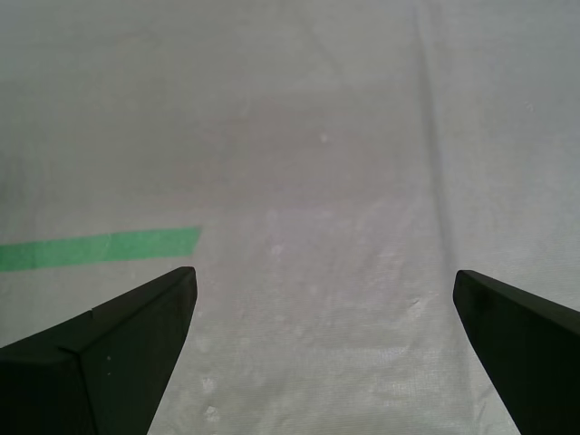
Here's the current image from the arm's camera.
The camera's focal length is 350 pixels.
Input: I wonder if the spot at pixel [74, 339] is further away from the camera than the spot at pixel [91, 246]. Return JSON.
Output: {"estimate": false}
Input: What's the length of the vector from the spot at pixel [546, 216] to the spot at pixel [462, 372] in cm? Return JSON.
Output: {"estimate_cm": 11.8}
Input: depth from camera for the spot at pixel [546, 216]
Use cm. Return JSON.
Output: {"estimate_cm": 23.1}
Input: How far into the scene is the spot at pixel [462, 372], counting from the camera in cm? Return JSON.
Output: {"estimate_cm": 22.4}
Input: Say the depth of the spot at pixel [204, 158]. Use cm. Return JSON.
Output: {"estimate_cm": 24.2}
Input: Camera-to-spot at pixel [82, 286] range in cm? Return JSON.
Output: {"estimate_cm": 23.8}
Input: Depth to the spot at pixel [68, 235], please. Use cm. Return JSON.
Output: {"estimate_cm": 24.1}
